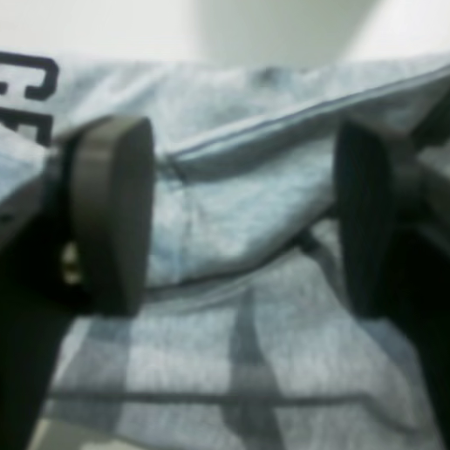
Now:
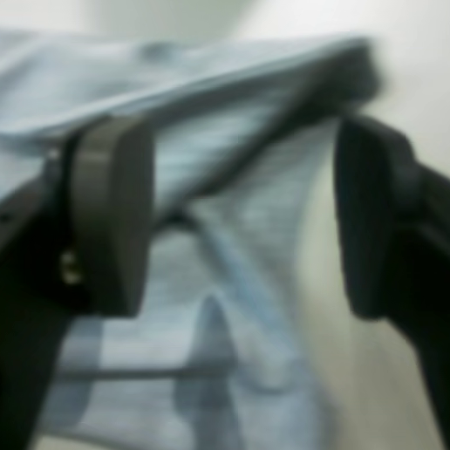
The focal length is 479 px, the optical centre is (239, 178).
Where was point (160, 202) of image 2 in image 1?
[276, 223]
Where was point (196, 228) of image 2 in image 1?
[319, 252]
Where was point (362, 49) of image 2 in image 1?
out of view
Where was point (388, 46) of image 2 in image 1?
out of view
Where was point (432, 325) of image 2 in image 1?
on the gripper
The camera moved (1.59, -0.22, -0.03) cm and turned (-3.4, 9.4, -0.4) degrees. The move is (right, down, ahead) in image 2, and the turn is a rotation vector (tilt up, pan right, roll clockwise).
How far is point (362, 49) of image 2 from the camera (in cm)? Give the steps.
Match in image 1: out of view, so can't triangulate
Depth ≈ 16.9 cm
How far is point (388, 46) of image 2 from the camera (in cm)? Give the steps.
Match in image 1: out of view, so can't triangulate
Depth ≈ 21.6 cm
